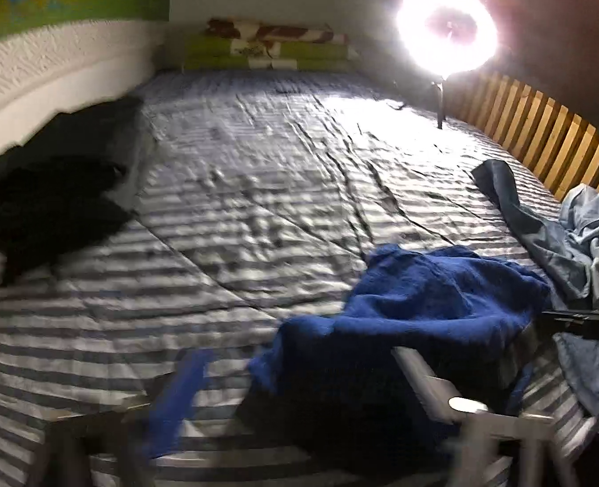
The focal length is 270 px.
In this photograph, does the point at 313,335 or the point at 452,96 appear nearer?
the point at 313,335

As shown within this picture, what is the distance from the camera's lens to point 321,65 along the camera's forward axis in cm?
117.8

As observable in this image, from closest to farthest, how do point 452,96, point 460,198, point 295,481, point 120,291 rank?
point 295,481
point 120,291
point 460,198
point 452,96

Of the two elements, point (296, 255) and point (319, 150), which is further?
point (319, 150)

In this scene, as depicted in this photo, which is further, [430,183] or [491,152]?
[491,152]

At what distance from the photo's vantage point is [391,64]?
46.51 inches

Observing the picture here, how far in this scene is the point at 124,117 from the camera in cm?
26.0

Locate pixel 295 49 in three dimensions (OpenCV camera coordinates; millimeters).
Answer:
(-22, -960, 1108)

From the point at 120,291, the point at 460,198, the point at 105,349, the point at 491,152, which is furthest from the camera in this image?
the point at 491,152

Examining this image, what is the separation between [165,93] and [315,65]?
0.813m

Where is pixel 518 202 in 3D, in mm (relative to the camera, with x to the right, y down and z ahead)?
(337, -74, 323)

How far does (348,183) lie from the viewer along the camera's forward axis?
314 millimetres

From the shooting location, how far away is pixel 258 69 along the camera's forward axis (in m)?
0.944

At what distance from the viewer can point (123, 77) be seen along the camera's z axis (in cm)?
87.9

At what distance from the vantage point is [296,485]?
4.15 inches

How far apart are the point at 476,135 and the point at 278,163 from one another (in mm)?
579

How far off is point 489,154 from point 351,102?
345mm

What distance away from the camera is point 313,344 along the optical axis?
0.132 meters

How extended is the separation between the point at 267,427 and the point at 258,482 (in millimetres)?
35

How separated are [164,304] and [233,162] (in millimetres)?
212

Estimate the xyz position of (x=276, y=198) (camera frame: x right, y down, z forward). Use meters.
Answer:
(-0.023, -0.047, 0.283)

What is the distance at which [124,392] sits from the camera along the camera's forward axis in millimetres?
132

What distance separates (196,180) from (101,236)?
12.8 centimetres
